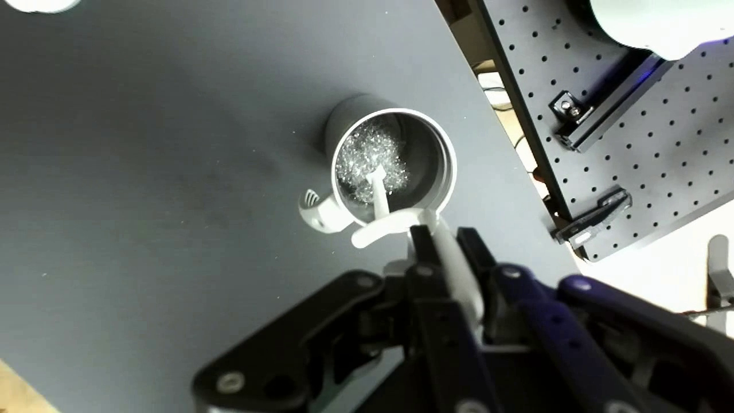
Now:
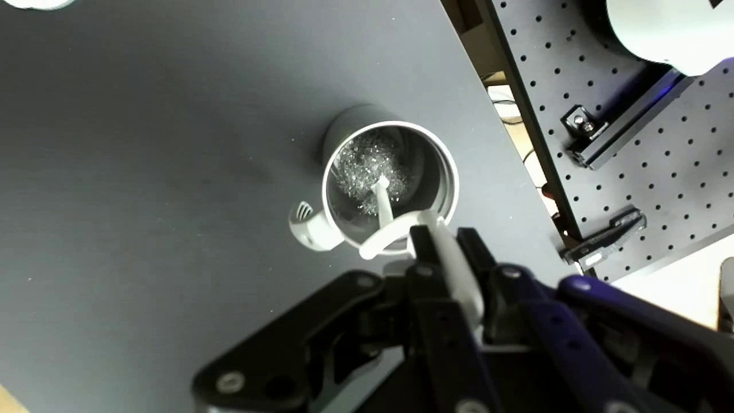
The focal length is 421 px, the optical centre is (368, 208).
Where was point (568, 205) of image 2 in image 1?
[557, 187]
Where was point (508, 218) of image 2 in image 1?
[501, 201]
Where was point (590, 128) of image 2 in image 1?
[577, 113]
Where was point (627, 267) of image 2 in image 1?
[615, 245]
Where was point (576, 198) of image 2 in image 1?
[564, 180]
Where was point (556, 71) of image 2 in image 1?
[543, 59]
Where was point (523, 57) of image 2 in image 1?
[511, 46]
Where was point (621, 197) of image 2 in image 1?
[608, 177]
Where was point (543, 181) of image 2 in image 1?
[534, 165]
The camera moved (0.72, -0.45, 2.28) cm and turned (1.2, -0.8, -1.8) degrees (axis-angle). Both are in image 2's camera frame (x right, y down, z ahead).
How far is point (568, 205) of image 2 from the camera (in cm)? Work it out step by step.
Same point in image 1: (557, 187)
Lens distortion: small
Corrected for the turn = (557, 187) rotated by (-1.2, 0.8, 1.8) degrees = (564, 202)
Parallax in x = 564 - 568 = -4 px, too small to triangulate
Depth by eye ~ 51.7 cm
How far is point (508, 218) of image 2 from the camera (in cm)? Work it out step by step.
Same point in image 1: (501, 201)
Lens distortion: small
Corrected for the turn = (501, 201) rotated by (-1.2, 0.8, 1.8) degrees = (508, 214)
Parallax in y = 214 - 218 = -4 px, too small to triangulate
Depth by eye ~ 51.4 cm
